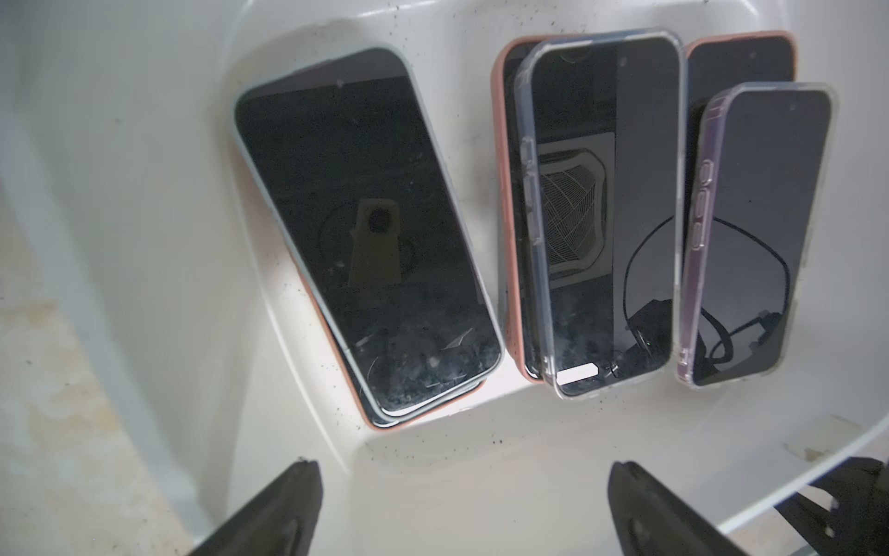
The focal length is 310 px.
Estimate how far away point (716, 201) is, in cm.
15.2
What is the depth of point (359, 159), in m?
0.12
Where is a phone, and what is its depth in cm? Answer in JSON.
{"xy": [338, 145], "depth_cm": 12.2}
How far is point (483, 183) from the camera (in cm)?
16.1
